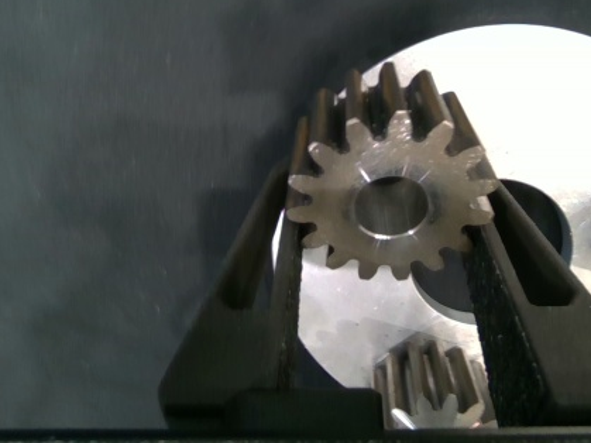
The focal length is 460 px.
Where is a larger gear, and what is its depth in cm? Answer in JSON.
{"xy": [413, 126], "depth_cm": 9.4}
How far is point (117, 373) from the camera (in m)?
0.174
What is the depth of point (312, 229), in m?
0.099
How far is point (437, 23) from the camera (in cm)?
12.9
